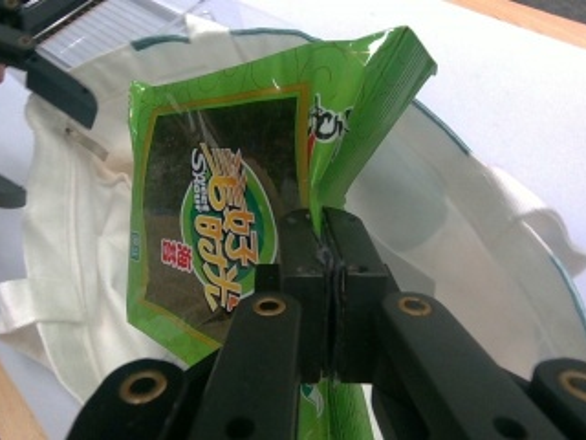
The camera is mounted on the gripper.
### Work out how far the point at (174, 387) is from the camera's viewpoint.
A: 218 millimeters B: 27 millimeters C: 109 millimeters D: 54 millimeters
D

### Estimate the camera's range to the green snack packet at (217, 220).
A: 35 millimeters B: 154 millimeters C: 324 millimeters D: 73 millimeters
B

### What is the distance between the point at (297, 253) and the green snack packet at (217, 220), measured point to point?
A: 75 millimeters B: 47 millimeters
A

